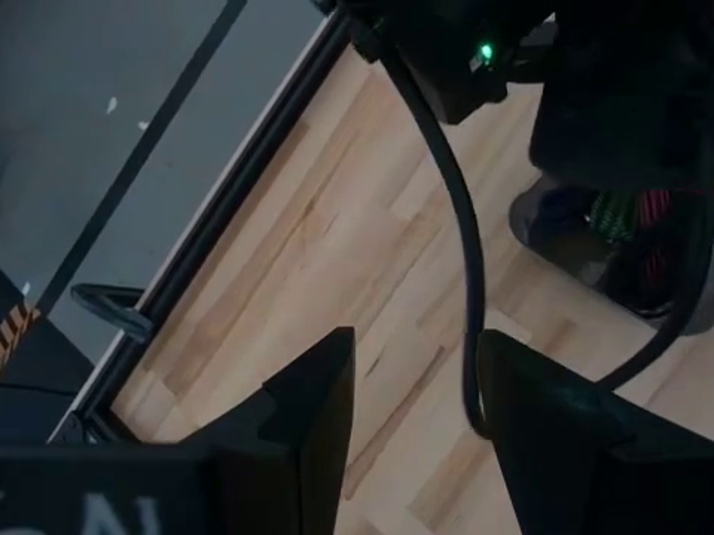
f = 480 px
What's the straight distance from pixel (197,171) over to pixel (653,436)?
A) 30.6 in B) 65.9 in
B
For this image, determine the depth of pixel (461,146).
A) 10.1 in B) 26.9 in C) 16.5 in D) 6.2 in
C
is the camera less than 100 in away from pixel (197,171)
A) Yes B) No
A
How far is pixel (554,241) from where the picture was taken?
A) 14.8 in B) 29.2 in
A
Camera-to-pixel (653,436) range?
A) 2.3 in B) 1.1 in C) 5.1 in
A
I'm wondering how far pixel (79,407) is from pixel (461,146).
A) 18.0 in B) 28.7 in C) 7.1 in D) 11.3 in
A
